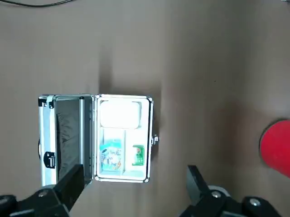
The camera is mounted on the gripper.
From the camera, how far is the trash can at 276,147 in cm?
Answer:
54.1 cm
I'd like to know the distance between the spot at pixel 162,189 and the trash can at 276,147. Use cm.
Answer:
39.9 cm
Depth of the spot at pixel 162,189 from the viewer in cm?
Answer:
64.3 cm
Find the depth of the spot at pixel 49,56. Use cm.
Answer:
59.0 cm
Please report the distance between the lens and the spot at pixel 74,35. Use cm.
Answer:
58.3 cm
